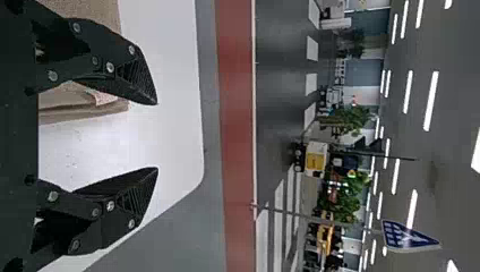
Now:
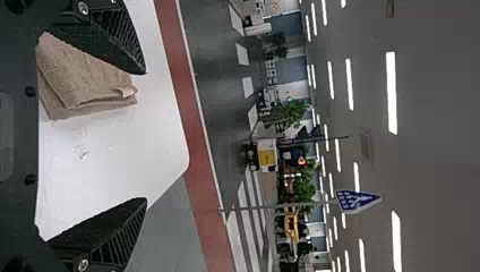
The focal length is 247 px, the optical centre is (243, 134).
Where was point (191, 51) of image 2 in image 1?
[257, 39]
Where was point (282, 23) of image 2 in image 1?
[365, 19]
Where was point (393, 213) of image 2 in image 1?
[450, 263]
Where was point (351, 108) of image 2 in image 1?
[425, 128]
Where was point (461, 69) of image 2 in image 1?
out of view
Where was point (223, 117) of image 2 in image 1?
[277, 111]
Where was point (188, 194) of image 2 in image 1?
[223, 183]
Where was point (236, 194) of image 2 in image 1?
[273, 191]
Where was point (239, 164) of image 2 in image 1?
[283, 162]
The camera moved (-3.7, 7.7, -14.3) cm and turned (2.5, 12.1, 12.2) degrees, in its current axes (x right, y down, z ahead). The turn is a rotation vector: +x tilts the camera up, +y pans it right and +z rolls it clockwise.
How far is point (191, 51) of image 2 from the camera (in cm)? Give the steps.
Match in image 1: (257, 39)
Lens distortion: small
Without the rotation = (257, 39) rotated by (-2.5, -12.1, -12.2) degrees = (186, 54)
Shift in x = 186 − 191 = -5 px, too small to triangulate
Depth ≈ 326.3 cm
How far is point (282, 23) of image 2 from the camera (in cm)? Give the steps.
Match in image 1: (365, 19)
Lens distortion: small
Without the rotation = (365, 19) rotated by (-2.5, -12.1, -12.2) degrees = (281, 23)
Shift in x = 281 − 282 = -1 px, too small to triangulate
Depth ≈ 1358.1 cm
